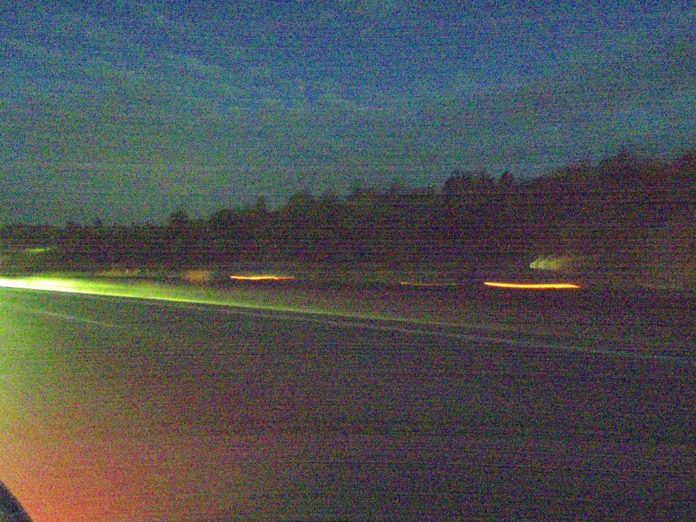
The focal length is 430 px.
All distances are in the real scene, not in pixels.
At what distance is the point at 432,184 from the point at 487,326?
157ft

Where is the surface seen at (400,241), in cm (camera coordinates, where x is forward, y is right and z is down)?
(4015, 475, -176)

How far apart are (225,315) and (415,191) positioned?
49.8 meters

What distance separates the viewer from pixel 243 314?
12837mm

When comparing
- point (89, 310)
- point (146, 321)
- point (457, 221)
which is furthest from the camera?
point (457, 221)

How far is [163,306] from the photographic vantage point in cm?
1586

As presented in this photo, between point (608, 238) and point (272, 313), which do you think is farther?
point (608, 238)

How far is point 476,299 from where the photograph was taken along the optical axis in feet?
32.6

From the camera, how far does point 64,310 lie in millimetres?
14867

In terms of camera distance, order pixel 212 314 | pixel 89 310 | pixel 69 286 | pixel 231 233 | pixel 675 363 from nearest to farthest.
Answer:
pixel 675 363, pixel 212 314, pixel 89 310, pixel 69 286, pixel 231 233

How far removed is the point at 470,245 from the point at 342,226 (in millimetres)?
14165

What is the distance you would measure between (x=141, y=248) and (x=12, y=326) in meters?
70.0

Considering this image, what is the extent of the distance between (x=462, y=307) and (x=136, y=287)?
16207mm

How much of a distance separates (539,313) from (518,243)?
27.8m

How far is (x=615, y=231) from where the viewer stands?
2986cm

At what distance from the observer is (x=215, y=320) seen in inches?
452

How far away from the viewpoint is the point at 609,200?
32862mm

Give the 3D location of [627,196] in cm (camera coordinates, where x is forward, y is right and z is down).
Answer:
(3368, 2094, -473)

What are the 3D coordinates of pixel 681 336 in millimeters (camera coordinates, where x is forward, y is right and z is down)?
(7562, 5565, 1227)

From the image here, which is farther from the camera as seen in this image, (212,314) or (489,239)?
(489,239)

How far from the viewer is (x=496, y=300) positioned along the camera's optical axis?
9.53 metres

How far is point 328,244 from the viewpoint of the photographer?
46141 mm

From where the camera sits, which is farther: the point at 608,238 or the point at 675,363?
the point at 608,238
